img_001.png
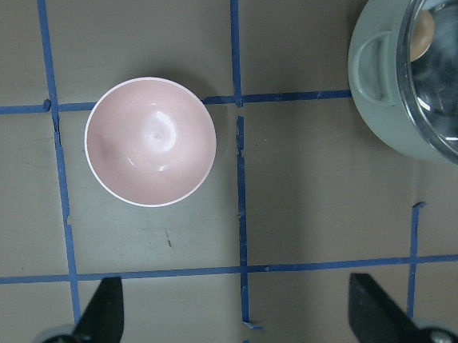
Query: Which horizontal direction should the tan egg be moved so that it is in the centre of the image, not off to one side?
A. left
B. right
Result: A
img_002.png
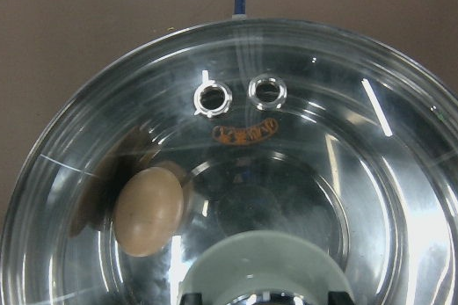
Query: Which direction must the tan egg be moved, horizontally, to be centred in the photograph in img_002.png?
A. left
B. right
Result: B
